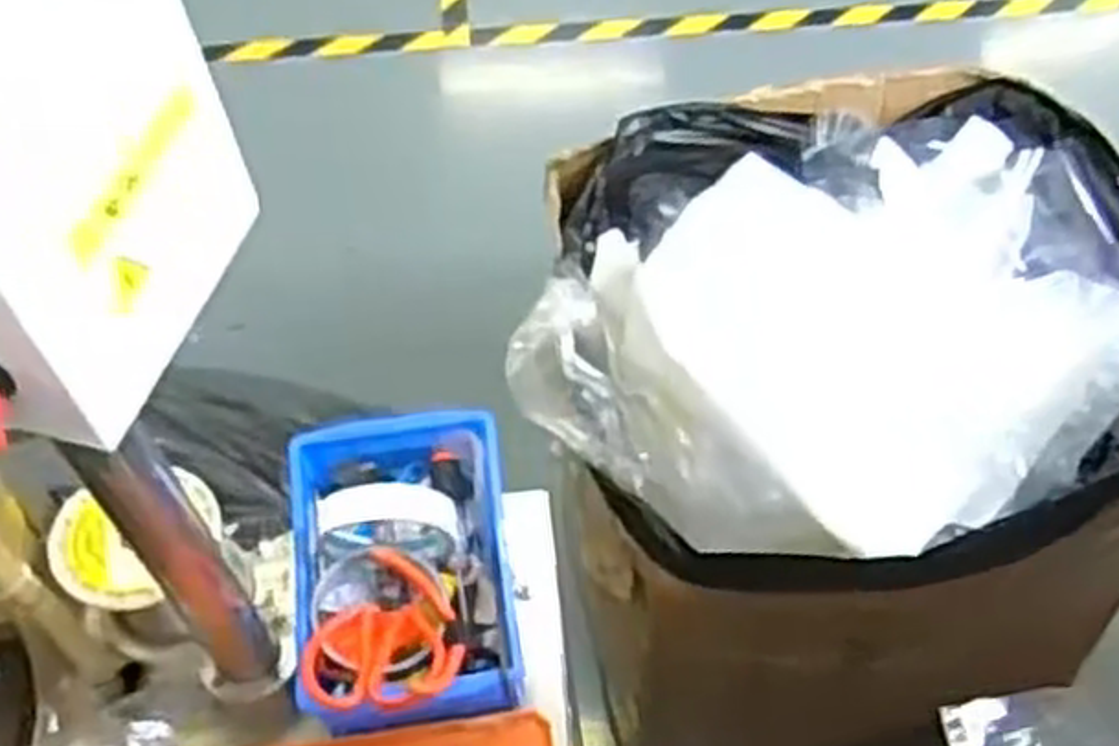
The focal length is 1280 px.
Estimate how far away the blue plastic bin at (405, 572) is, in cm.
83.8
